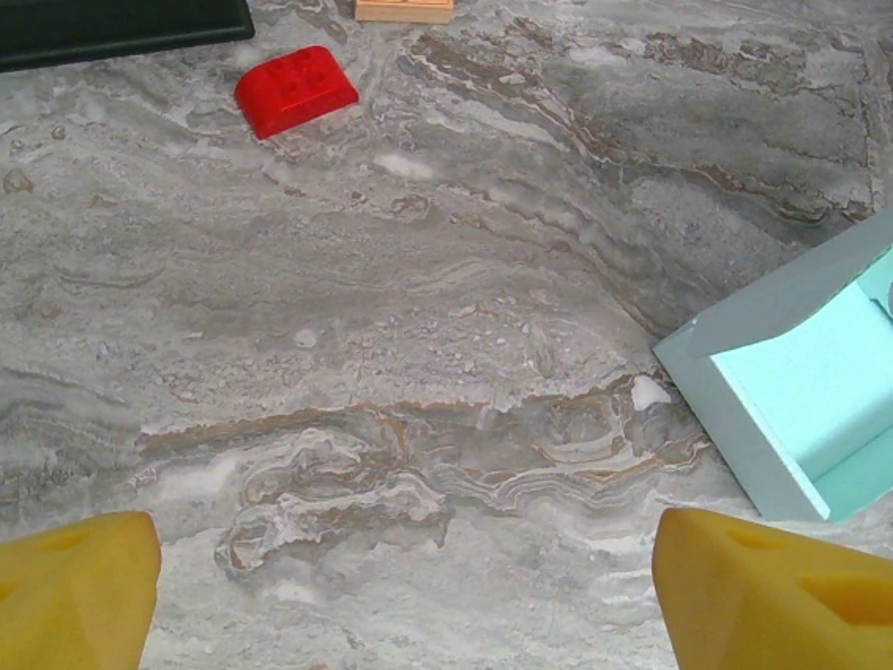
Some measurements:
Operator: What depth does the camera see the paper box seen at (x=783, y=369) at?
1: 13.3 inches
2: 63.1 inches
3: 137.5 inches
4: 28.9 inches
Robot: 1
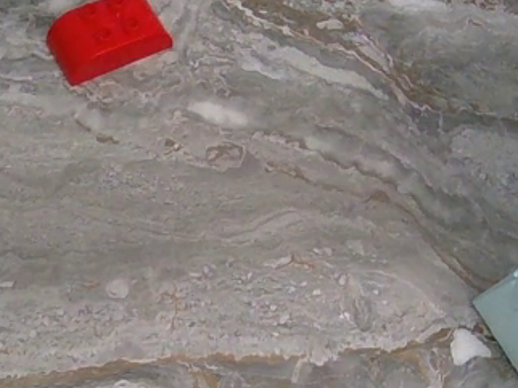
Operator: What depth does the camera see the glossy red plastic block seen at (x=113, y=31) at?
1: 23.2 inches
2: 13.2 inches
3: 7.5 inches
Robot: 2
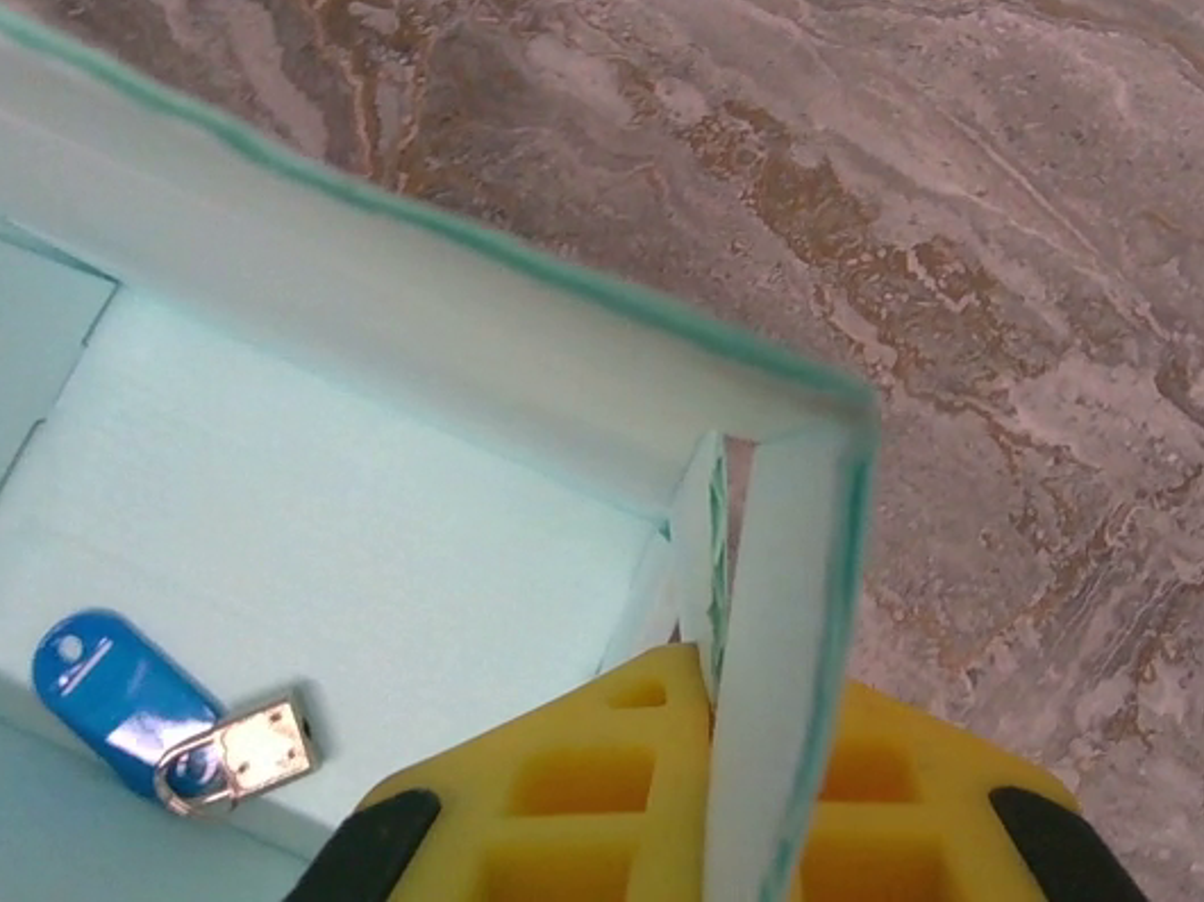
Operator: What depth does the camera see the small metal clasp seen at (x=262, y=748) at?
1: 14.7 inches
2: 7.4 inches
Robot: 2
